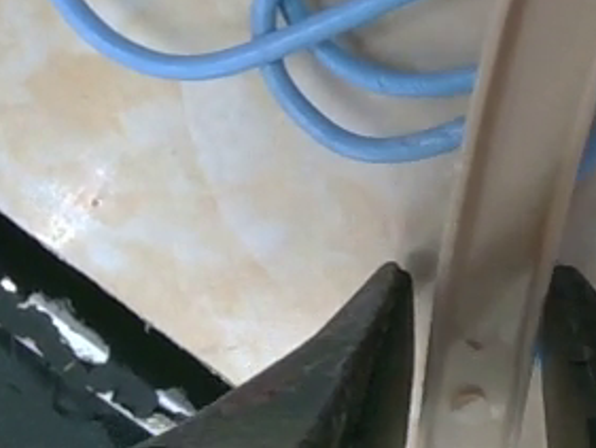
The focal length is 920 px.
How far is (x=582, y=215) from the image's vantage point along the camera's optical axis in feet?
0.46

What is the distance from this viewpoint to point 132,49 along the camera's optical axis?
0.460 ft

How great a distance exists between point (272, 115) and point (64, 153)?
0.116 feet

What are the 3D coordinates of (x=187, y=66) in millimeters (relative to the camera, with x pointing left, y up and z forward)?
(15, 23, 138)

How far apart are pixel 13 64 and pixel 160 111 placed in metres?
0.02

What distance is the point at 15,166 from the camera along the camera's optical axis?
0.530 feet

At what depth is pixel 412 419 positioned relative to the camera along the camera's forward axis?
154 mm

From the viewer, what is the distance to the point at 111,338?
175mm

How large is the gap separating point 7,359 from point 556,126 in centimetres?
11.1

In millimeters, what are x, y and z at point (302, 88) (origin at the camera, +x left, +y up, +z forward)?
(-1, 21, 143)

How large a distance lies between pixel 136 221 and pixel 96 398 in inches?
1.51

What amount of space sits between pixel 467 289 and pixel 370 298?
16 millimetres

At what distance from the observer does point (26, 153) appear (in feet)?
0.52

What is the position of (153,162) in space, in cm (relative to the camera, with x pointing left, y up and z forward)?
(2.2, 1.0, 15.5)

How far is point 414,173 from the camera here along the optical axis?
0.14 meters

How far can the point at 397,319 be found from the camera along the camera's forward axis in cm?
12.5

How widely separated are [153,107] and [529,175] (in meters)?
0.06

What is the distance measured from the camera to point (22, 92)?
0.506 feet
